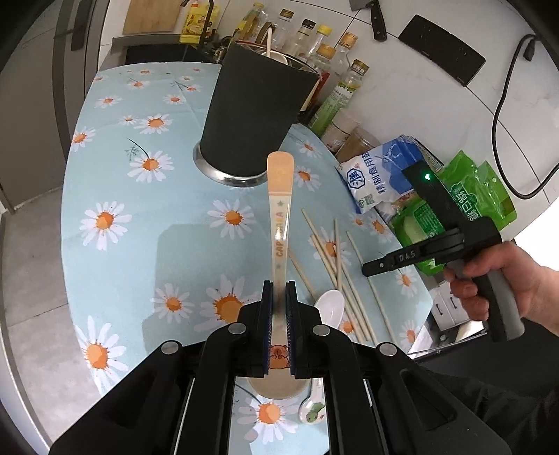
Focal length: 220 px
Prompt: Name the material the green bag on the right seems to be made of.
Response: Plastic

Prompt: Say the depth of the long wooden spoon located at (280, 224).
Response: 12.1 cm

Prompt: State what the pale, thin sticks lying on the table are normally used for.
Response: Picking up food

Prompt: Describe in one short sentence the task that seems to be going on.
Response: Utensils on the table are being picked up with grippers, likely to be put in the black container.

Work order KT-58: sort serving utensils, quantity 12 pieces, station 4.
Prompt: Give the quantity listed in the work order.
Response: 12 pieces

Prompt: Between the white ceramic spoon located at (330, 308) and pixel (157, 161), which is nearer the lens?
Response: the white ceramic spoon located at (330, 308)

